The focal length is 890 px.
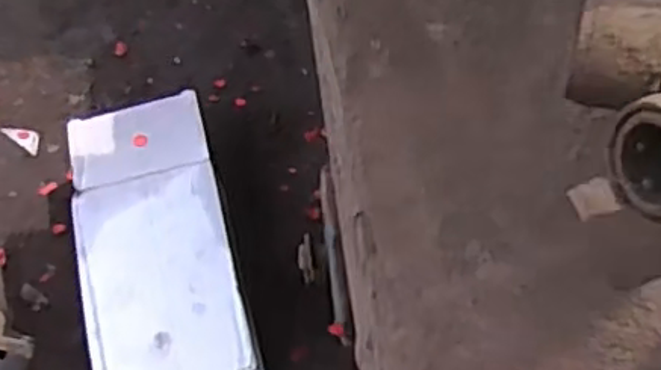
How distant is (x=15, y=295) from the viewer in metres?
0.645

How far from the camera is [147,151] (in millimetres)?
620

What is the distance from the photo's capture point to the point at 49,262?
65.4 centimetres

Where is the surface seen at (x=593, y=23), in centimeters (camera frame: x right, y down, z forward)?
(5.0, -3.1, 17.0)

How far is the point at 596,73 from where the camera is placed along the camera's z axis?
171 mm

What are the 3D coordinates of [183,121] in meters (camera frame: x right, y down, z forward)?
(-0.106, -0.046, 0.630)

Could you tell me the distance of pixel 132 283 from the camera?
58.9 centimetres

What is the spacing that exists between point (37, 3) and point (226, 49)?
180 mm

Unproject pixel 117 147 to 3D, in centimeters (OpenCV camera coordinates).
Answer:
(-15.3, -2.7, 62.4)

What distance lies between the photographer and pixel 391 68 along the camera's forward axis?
1.072ft

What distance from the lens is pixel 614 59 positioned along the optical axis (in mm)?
170

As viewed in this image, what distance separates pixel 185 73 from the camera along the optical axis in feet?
2.370

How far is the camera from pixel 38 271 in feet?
2.141
